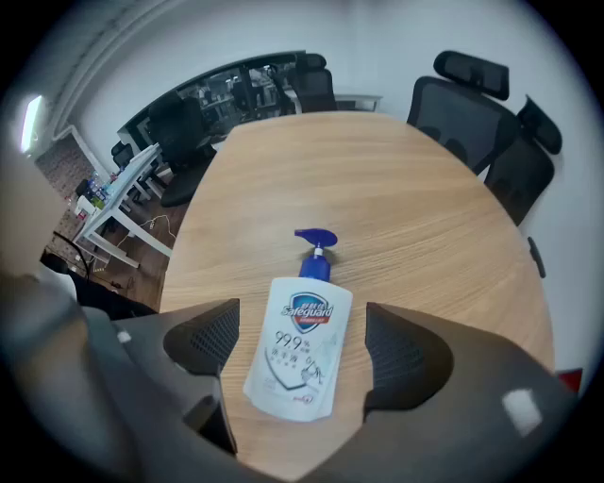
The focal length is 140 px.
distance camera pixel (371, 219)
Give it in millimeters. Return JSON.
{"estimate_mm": 170}
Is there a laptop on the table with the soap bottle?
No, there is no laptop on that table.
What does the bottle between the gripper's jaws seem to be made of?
White plastic
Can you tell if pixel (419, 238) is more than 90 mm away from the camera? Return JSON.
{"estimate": true}
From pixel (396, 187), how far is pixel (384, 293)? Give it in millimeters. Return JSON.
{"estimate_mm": 175}
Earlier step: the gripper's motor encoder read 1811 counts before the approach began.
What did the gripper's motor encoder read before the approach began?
It read 1811 counts.
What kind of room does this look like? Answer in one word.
Office
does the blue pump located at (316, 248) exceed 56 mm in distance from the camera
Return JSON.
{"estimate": true}
